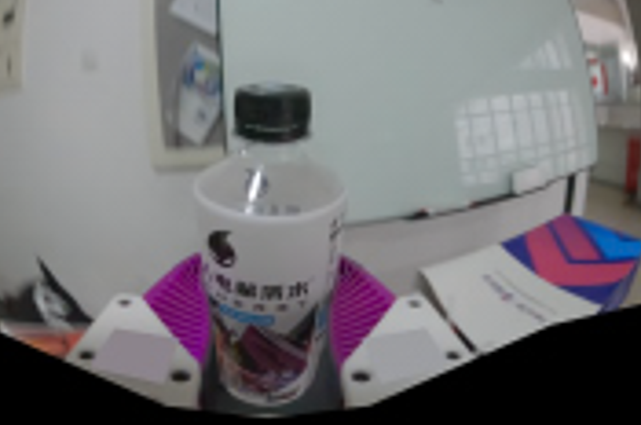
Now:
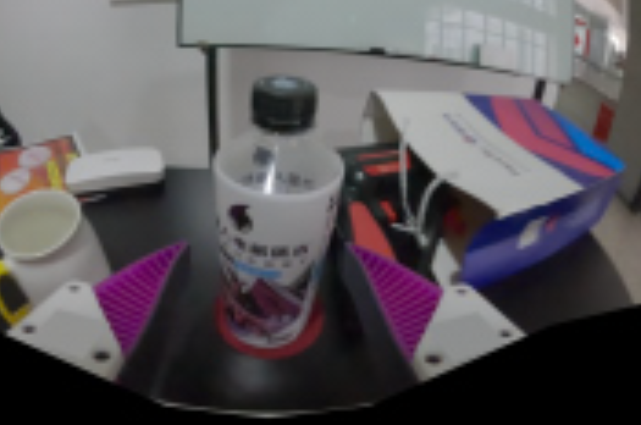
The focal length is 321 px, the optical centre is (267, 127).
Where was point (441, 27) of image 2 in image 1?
[475, 170]
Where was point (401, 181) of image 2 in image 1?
hidden
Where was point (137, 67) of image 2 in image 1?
[186, 231]
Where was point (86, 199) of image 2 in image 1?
hidden
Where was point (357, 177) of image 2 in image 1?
hidden
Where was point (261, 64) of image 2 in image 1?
hidden
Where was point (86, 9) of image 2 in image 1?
[129, 172]
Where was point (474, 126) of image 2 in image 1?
[511, 279]
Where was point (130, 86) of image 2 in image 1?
[179, 248]
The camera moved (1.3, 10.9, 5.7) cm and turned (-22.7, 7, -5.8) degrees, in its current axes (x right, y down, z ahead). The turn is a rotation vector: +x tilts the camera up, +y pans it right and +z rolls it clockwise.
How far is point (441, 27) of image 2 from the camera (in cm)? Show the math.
Same point in image 1: (475, 170)
Lens distortion: too large to triangulate
Depth ~ 63.1 cm
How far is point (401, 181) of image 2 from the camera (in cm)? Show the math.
Same point in image 1: hidden, so can't triangulate
Depth ~ 32.0 cm
